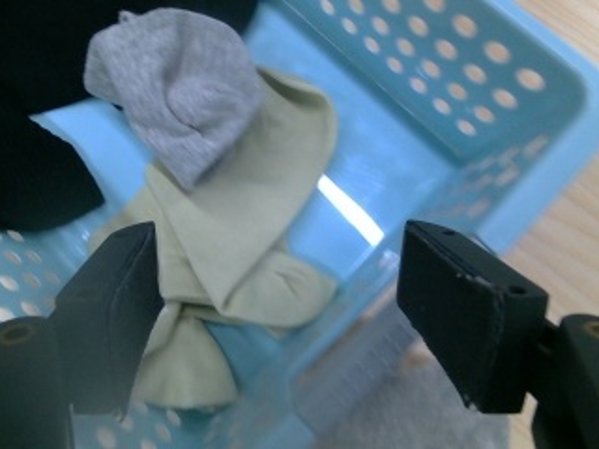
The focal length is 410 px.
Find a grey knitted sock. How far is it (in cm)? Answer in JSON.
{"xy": [169, 68], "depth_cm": 18.0}
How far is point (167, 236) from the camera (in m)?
0.209
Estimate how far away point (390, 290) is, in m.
0.145
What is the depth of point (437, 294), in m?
0.083
